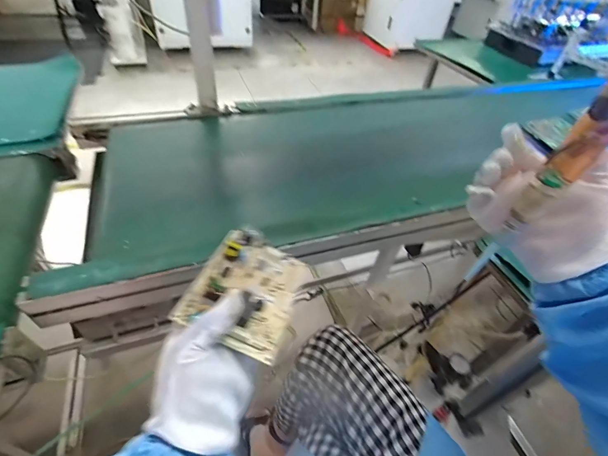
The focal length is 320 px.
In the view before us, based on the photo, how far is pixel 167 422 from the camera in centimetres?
22.8

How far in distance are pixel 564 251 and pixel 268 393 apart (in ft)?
2.89

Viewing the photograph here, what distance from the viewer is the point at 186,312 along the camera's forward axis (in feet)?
0.97

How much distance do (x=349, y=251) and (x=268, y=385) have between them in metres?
0.66

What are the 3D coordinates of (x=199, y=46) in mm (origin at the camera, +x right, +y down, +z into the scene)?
(-213, -370, 656)

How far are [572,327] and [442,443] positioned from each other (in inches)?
11.06

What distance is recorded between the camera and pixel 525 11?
142.8 centimetres

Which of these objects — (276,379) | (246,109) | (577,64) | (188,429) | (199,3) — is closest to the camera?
(188,429)

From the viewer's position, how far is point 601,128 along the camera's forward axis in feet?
0.74

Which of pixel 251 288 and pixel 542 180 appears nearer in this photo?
pixel 542 180

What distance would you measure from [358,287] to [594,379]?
3.173 ft

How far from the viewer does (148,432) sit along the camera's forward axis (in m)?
0.23

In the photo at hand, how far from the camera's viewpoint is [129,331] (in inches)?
19.03

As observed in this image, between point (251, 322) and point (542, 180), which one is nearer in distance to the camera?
point (542, 180)

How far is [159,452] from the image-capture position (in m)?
0.22

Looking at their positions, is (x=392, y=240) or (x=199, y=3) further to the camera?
(x=199, y=3)

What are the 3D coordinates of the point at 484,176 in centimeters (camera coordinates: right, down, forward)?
(16.9, -4.8, 30.0)

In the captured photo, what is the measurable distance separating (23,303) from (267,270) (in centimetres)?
28.7

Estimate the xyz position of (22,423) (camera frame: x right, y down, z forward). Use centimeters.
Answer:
(-91.2, 63.5, 104.2)

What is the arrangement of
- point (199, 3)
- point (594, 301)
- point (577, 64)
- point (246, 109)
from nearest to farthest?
point (594, 301) < point (199, 3) < point (246, 109) < point (577, 64)

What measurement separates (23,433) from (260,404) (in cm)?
79.2

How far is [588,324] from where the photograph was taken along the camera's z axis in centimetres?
29.1

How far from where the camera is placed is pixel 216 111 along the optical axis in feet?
2.38
